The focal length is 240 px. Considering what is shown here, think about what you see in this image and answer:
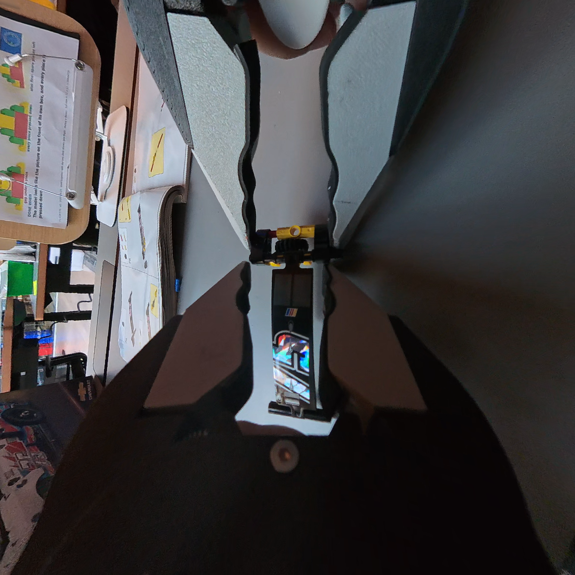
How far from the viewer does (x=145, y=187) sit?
14.05 inches

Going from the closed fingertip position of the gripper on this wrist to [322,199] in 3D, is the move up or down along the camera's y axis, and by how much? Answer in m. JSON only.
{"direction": "up", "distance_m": 0.043}

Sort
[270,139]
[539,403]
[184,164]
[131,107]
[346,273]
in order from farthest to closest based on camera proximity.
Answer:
[131,107]
[184,164]
[270,139]
[346,273]
[539,403]

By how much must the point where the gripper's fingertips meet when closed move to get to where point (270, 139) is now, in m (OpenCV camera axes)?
(-0.013, -0.104, 0.041)

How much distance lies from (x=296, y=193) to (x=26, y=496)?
62.7cm

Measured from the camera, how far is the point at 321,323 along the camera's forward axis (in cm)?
15.8

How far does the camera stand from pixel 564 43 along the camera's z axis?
0.294ft

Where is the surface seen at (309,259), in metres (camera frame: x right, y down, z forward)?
(0.012, -0.016, 0.137)

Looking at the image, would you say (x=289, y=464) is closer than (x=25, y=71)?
Yes

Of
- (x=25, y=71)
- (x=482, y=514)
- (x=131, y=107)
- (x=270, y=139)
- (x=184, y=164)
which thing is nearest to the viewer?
(x=482, y=514)

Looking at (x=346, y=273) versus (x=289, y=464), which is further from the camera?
(x=346, y=273)

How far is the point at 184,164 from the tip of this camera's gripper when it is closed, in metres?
0.218

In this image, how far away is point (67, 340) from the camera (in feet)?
15.531

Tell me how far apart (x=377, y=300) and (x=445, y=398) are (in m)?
0.073

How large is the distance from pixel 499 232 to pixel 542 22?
0.081 meters

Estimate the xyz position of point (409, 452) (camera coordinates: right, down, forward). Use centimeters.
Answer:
(2.7, 3.6, 5.3)

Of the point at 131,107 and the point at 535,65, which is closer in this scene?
the point at 535,65

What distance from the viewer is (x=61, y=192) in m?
0.373

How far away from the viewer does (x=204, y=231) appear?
25.5 centimetres

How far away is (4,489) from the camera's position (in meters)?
0.382

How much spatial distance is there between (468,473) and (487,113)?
0.135 metres

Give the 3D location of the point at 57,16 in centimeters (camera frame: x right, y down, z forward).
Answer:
(-33.9, -39.7, 35.4)

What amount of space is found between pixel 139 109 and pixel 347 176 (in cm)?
45.4

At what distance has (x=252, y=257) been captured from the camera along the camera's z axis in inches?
5.72

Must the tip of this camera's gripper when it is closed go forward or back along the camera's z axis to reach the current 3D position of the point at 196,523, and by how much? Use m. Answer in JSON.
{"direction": "back", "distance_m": 0.111}

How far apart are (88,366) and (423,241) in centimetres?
77.3

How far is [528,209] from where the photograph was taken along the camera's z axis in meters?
0.095
